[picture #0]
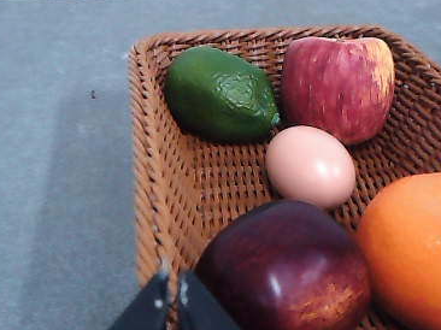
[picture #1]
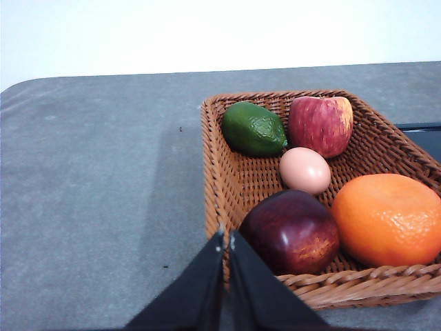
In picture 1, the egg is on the right.
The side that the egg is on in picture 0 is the right.
